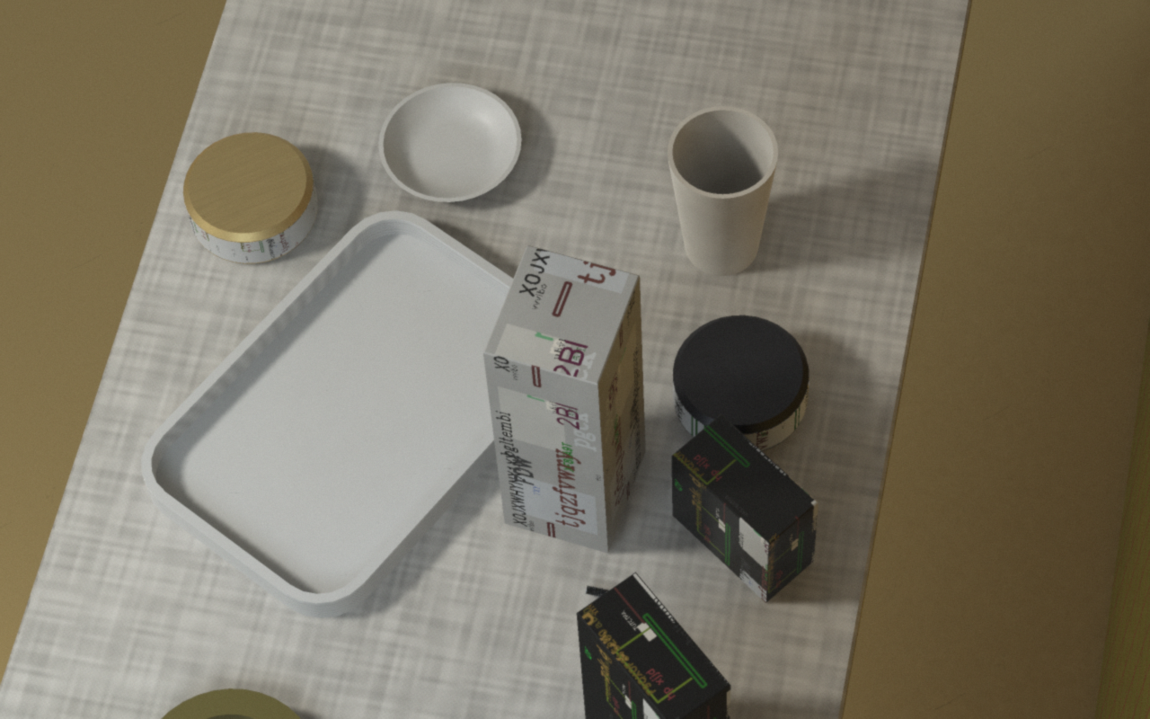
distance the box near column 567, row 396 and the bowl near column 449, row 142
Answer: 36 cm
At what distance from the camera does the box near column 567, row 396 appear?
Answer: 168 cm
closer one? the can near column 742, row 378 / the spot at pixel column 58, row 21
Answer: The can near column 742, row 378
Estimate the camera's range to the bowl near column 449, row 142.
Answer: 199 cm
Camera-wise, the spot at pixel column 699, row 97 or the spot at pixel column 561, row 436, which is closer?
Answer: The spot at pixel column 561, row 436
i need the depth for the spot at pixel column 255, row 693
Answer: 177 cm
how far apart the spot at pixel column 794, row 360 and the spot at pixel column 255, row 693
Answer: 39 cm
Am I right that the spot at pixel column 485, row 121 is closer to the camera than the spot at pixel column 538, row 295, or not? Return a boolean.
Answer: False
